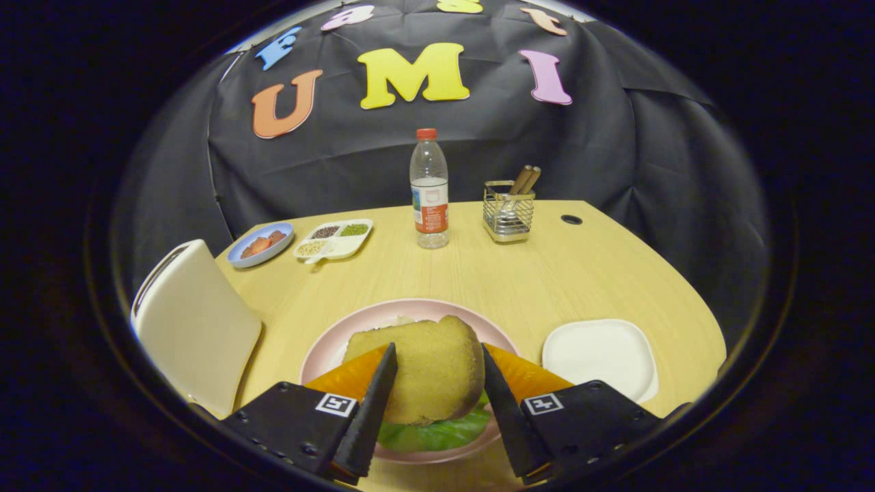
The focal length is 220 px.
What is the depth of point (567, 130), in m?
0.598
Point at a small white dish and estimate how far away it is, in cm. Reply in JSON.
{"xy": [597, 349], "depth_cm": 18.1}
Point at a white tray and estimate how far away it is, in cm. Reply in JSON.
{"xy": [342, 244], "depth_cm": 42.0}
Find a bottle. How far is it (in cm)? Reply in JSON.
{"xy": [429, 176], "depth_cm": 33.9}
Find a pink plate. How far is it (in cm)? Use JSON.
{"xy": [323, 357], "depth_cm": 18.3}
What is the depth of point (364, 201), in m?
0.728
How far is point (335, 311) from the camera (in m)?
0.276
